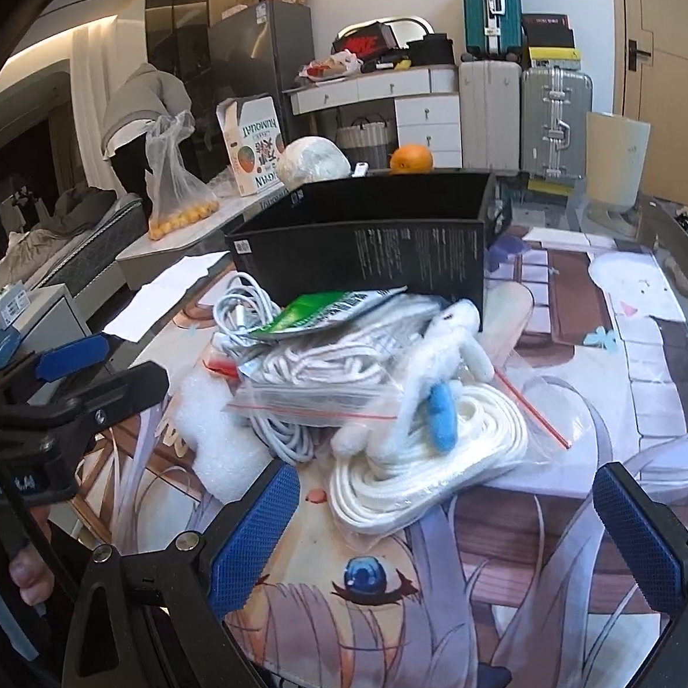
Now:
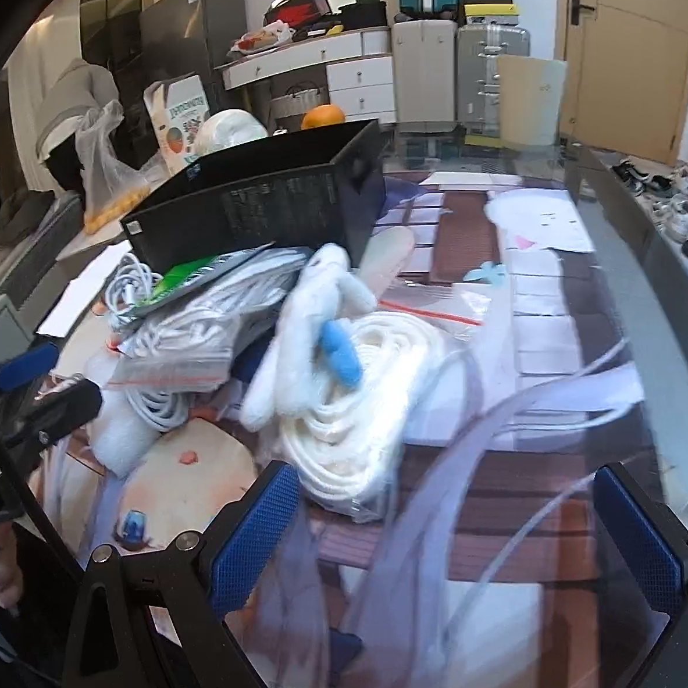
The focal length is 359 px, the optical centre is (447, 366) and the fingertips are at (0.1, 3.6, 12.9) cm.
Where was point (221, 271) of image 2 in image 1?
[362, 309]
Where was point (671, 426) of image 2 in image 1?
out of view
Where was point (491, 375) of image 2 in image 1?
[618, 436]
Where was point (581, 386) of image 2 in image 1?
[686, 447]
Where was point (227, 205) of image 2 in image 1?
[360, 243]
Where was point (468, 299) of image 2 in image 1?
[590, 362]
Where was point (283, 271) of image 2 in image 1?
[421, 318]
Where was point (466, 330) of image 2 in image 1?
[592, 393]
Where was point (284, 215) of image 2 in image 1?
[421, 262]
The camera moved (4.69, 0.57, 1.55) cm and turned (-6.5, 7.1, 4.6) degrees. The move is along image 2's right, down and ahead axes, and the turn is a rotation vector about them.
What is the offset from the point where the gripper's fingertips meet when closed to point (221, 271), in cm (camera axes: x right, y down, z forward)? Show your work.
Same point in image 1: (362, 309)
Lens distortion: too large to triangulate
Depth by eye ~ 15.3 cm
Right of the camera ~ -11.7 cm
Down from the camera ~ -4.9 cm
From the fingertips = (right, down, depth) - fingertips = (-11.7, -4.9, 15.3) - (0.1, 3.6, 12.9) = (-11.8, -8.5, 2.4) cm
Would closing now pinch that exact spot? no
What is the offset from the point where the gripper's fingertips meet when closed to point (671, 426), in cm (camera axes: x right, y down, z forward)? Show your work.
Same point in image 1: out of view, so can't triangulate
Depth by eye ~ 14.2 cm
Right of the camera ~ 10.5 cm
Down from the camera ~ 2.8 cm
From the fingertips = (right, down, depth) - fingertips = (10.5, 2.8, 14.2) - (0.1, 3.6, 12.9) = (10.4, -0.8, 1.3) cm
Would closing now pinch that exact spot? no
